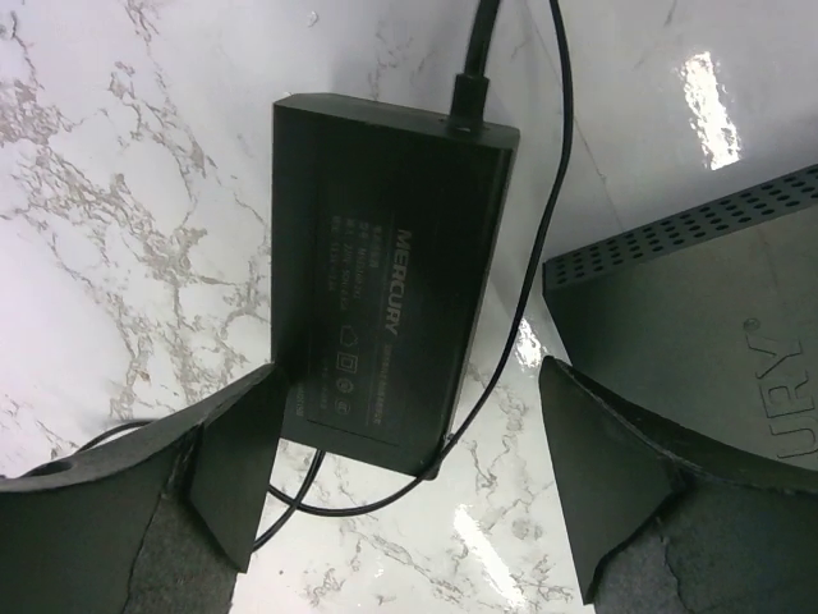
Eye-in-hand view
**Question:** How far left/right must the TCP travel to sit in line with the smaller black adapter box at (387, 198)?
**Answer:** 5 mm left.

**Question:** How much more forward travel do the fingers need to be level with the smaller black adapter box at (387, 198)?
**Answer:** 15 mm.

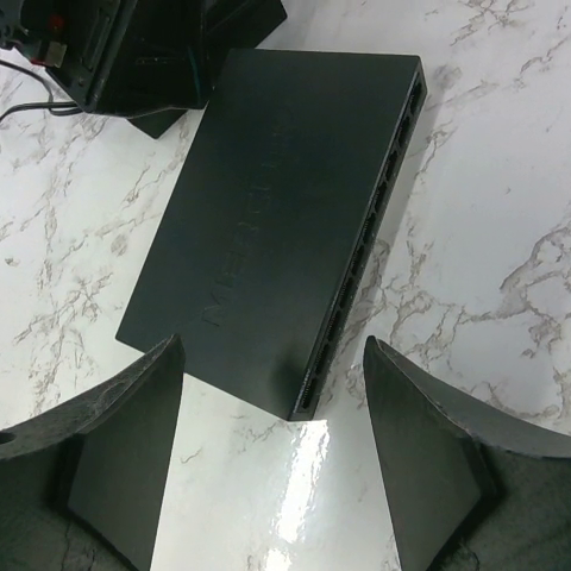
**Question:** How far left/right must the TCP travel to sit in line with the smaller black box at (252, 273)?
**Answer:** 9 mm left.

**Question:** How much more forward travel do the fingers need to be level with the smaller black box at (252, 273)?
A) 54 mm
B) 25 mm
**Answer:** A) 54 mm

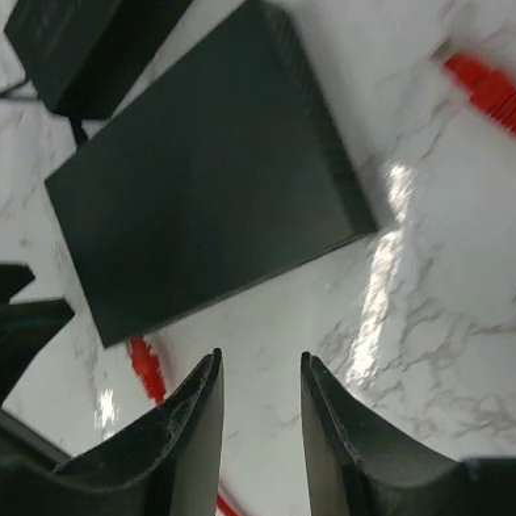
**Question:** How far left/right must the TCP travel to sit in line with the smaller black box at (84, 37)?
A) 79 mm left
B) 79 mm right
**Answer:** A) 79 mm left

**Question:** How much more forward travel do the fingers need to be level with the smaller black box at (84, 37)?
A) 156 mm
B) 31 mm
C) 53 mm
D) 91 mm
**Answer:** A) 156 mm

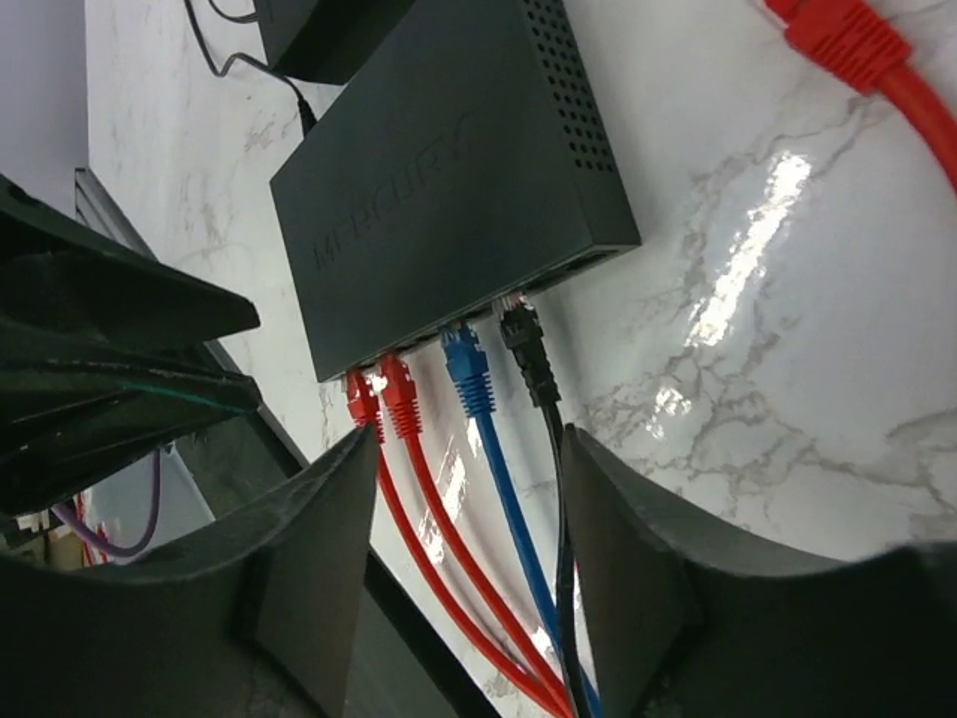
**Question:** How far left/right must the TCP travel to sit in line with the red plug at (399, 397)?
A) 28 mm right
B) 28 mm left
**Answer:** B) 28 mm left

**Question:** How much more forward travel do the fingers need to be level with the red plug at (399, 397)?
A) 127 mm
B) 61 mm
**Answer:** B) 61 mm

